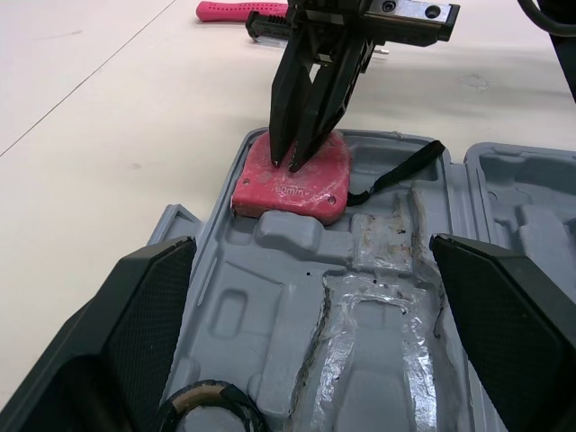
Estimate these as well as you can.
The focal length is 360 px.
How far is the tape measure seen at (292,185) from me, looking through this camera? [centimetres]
About 18.8 centimetres
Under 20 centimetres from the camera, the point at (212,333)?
Yep
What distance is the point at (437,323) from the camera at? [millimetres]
About 147 millimetres
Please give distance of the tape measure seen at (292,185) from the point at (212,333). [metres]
About 0.084 metres
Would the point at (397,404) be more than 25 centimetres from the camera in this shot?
Nope
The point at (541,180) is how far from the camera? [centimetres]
About 19.1 centimetres
